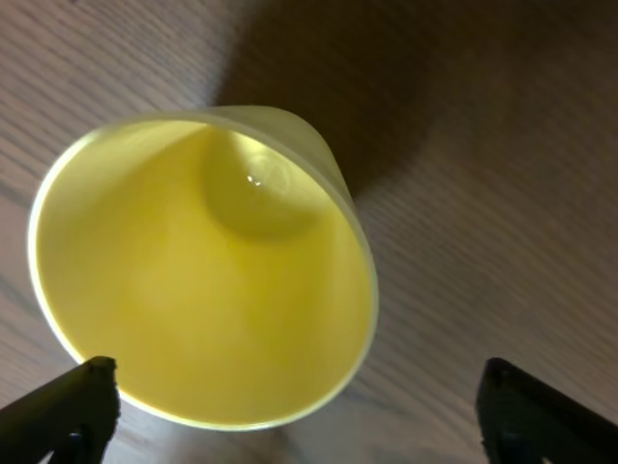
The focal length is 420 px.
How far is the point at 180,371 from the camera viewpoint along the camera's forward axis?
0.104 m

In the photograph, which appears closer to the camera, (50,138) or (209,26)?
(209,26)

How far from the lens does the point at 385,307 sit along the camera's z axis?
7.28 inches

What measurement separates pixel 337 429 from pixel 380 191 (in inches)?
5.16

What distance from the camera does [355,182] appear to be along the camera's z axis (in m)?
0.162

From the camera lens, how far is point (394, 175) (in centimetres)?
16.0

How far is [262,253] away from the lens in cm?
15.5

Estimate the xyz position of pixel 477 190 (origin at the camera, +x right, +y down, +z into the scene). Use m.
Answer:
(0.063, -0.016, 0.160)

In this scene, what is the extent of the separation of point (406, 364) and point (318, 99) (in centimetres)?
12.6

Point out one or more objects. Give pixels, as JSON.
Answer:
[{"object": "yellow cup", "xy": [204, 263]}]

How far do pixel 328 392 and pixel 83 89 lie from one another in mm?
140

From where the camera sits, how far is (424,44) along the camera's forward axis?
0.461 ft

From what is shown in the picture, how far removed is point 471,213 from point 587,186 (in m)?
0.041

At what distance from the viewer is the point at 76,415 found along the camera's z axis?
0.078 m

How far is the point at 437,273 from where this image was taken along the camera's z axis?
0.176 metres

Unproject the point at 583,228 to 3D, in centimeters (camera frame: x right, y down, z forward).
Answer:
(10.5, -0.1, 16.4)

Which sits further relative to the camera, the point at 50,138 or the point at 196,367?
the point at 50,138

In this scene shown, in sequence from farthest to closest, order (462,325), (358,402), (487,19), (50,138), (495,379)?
(358,402) → (462,325) → (50,138) → (487,19) → (495,379)
